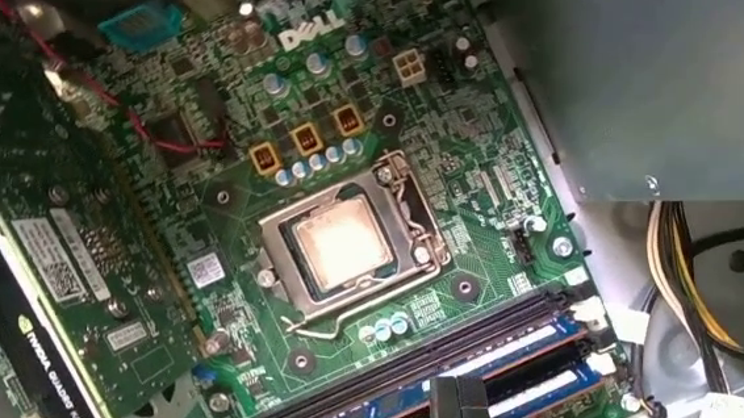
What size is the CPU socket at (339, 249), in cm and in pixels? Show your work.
True size ≈ 7.0 cm
Edge pixels: (275, 282), (428, 206)
Apparent size = √((428 - 275)² + (282 - 206)²) = 171 px
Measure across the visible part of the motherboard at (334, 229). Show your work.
True size ≈ 24.3 cm
Edge pixels: (1, 375), (532, 143)
Apparent size = √((532 - 1)² + (375 - 143)²) = 579 px
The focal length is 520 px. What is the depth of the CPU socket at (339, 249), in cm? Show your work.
Depth = focal length × true size / apparent size = 520 × 7.0 / 171 = 21.3 cm
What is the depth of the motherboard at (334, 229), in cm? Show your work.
Depth = focal length × true size / apparent size = 520 × 24.3 / 579 = 21.8 cm
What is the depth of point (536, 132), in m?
0.219
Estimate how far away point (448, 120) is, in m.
0.212
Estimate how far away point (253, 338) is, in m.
0.217
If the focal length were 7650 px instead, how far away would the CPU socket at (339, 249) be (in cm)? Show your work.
Depth = focal length × true size / apparent size = 7650 × 7.0 / 171 = 313.2 cm
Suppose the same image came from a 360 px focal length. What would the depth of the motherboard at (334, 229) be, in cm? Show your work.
Depth = focal length × true size / apparent size = 360 × 24.3 / 579 = 15.1 cm
